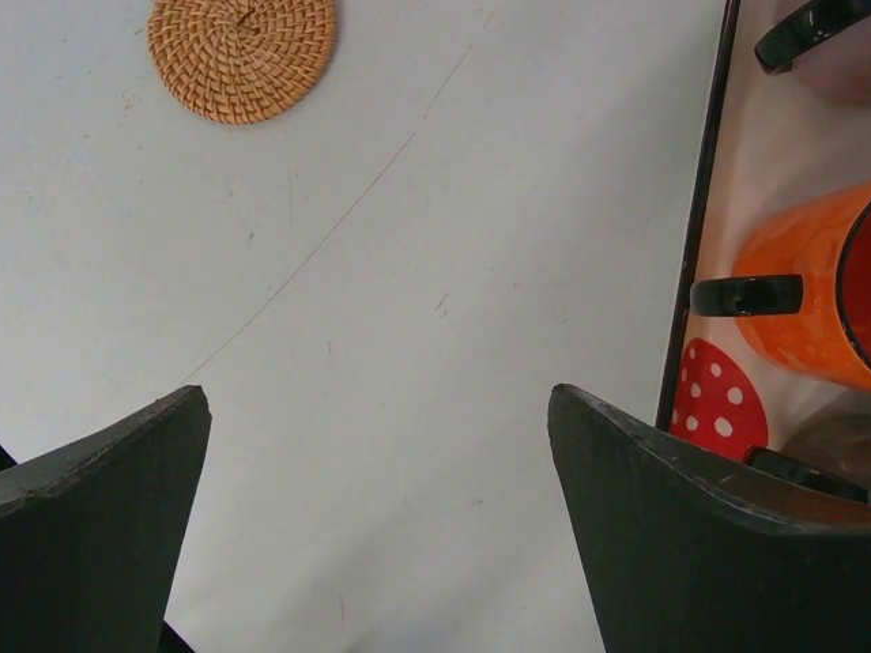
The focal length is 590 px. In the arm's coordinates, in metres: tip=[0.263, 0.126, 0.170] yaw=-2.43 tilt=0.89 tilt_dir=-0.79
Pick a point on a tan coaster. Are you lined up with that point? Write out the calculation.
Tan coaster: at (240, 51)
Spot straight below the gripper: (403, 363)
Gap right in the picture ≈ -0.084 m
Gap up in the picture ≈ 0.163 m
Picture right, in the arm's axes = (cos(yaw), sin(yaw)) = (cos(-2.43), sin(-2.43)) = (-0.757, -0.653)
Picture up, in the arm's axes = (-sin(yaw), cos(yaw)) = (0.653, -0.757)
Move = gap right × picture right + gap up × picture up = -0.084 × (-0.757, -0.653) + 0.163 × (0.653, -0.757) = (0.170, -0.069) m
New position = tip + move = (0.263, 0.126) + (0.170, -0.069) = (0.433, 0.057) m
Length of the move = √(0.170² + (-0.069)²) = 0.183 m
Lined up (within 0.02 m)? 0.183 ≥ 0.02, so no
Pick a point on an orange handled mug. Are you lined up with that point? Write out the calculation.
Orange handled mug: at (837, 291)
Spot straight below the gripper: (403, 363)
Gap right in the picture ≈ 0.154 m
Gap up in the picture ≈ 0.031 m
Picture right, in the arm's axes = (cos(yaw), sin(yaw)) = (cos(-2.43), sin(-2.43)) = (-0.757, -0.653)
Picture up, in the arm's axes = (-sin(yaw), cos(yaw)) = (0.653, -0.757)
Move = gap right × picture right + gap up × picture up = 0.154 × (-0.757, -0.653) + 0.031 × (0.653, -0.757) = (-0.096, -0.124) m
New position = tip + move = (0.263, 0.126) + (-0.096, -0.124) = (0.167, 0.002) m
Length of the move = √((-0.096)² + (-0.124)²) = 0.157 m
Lined up (within 0.02 m)? 0.157 ≥ 0.02, so no
